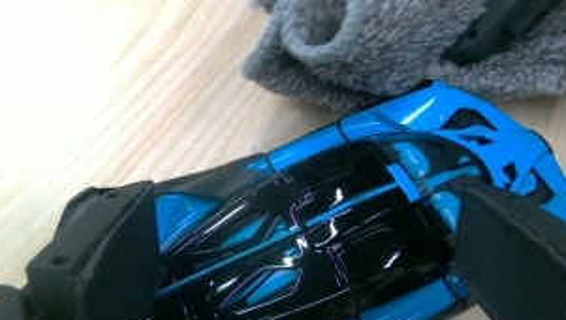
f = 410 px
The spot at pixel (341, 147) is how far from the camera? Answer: That's 12 centimetres.
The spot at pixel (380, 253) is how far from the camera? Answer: That's 10 centimetres.
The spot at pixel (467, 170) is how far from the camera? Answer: That's 11 centimetres.
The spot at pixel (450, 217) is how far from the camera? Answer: That's 11 centimetres.
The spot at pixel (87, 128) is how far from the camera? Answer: That's 16 centimetres.
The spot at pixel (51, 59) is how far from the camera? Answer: That's 18 centimetres.
